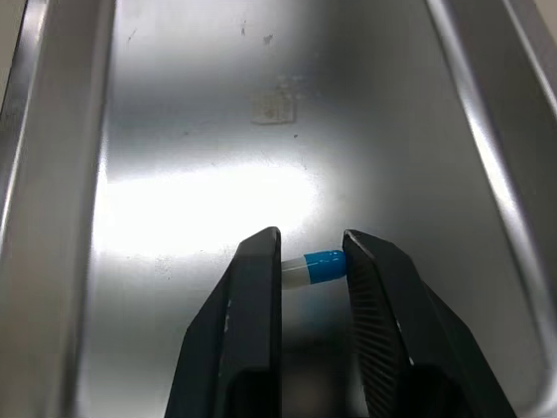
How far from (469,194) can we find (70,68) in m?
0.172

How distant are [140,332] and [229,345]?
82mm

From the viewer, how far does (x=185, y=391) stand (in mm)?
57

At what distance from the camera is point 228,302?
0.224ft

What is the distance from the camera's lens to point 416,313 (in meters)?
0.064

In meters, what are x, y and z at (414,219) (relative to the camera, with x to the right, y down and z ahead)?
(0.051, 0.004, 0.143)

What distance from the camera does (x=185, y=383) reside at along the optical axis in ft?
0.192

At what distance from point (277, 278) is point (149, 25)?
165mm

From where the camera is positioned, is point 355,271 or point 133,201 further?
point 133,201

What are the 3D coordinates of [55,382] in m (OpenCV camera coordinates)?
(-0.072, 0.056, 0.123)

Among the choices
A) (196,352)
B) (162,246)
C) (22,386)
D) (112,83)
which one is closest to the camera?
(196,352)

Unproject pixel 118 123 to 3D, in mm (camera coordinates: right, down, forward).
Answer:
(-68, -36, 166)

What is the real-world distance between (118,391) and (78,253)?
50 mm

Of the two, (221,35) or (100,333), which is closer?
(100,333)

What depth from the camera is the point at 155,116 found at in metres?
0.166

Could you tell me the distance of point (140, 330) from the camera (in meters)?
0.130

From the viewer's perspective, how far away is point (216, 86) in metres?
0.171

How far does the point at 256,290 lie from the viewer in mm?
70

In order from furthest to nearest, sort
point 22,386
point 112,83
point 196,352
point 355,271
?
point 112,83, point 22,386, point 355,271, point 196,352

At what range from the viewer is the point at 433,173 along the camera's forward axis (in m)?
0.152

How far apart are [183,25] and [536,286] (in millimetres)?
187

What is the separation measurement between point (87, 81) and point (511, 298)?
0.624 feet

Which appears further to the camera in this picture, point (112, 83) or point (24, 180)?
point (112, 83)
